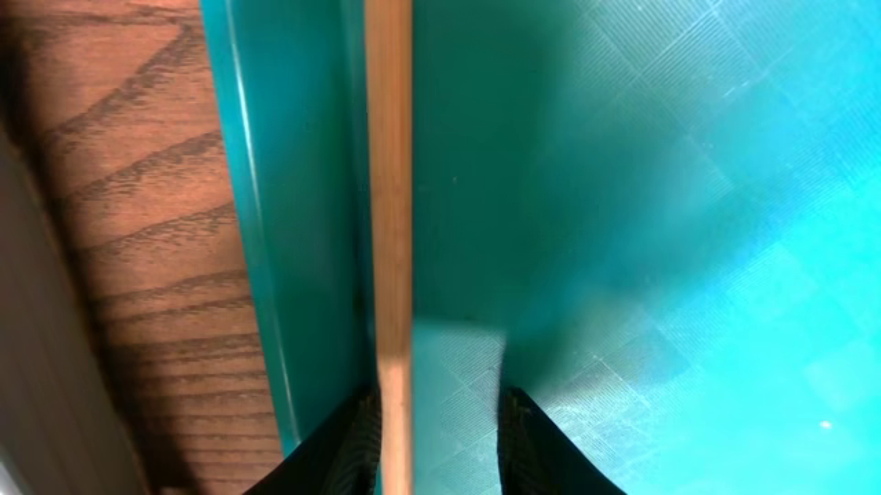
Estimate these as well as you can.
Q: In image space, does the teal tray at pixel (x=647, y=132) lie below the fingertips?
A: no
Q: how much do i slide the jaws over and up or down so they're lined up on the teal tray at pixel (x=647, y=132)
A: 3.5 centimeters to the right / 5.7 centimeters up
